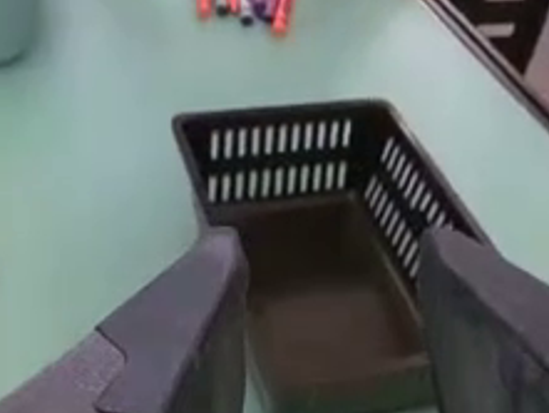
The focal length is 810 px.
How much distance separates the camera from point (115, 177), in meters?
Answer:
0.410 meters.
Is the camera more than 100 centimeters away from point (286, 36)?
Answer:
No.
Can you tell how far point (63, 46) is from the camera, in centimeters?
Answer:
49.4 centimeters.
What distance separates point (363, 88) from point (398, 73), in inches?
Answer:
1.3 inches.
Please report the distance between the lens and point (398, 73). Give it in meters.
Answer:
0.526 meters.
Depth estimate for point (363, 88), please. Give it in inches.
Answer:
19.9 inches.
